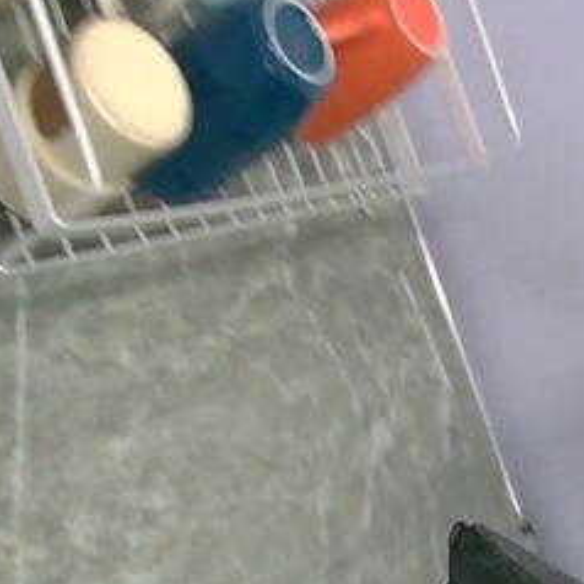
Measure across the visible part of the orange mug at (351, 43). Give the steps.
Real size: about 7.1 cm
Opposite edges: (326, 6), (389, 100)
Apparent size = sqrt((389 - 326)^2 + (100 - 6)^2) = 113 px
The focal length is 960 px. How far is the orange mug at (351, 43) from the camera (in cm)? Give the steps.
Distance = focal length * real size / apparent size = 960 * 7.1 / 113 = 60.3 cm
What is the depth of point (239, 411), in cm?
61.5
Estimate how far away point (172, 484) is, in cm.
56.2
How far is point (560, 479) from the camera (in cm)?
83.6
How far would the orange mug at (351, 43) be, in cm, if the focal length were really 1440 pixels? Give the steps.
Distance = focal length * real size / apparent size = 1440 * 7.1 / 113 = 90.5 cm
